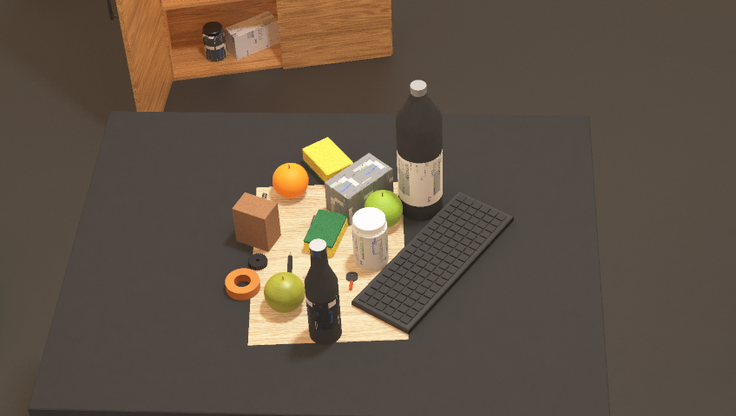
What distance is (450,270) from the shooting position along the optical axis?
2.866 meters

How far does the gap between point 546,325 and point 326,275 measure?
0.428 metres

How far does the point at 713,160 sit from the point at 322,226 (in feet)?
6.145

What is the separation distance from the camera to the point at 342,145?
10.364 feet

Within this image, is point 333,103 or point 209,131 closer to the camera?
point 209,131

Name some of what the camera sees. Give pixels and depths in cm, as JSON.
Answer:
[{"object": "sponge", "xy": [325, 159], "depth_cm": 307.4}, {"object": "box", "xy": [256, 222], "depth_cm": 289.8}]

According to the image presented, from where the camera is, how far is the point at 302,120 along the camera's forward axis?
3221mm

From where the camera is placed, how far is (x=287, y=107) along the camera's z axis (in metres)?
4.694

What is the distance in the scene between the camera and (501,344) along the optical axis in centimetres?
275.4

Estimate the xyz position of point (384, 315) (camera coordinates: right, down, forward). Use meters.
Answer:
(0.031, 0.199, 2.795)

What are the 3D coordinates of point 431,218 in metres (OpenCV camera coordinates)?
(0.125, 0.021, 2.974)

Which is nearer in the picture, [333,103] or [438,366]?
[438,366]

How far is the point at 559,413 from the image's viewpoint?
2636mm

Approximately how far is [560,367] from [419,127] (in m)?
0.513

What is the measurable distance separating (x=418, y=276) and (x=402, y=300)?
0.069m

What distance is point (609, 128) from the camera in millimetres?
4567

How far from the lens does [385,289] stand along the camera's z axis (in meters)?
2.839
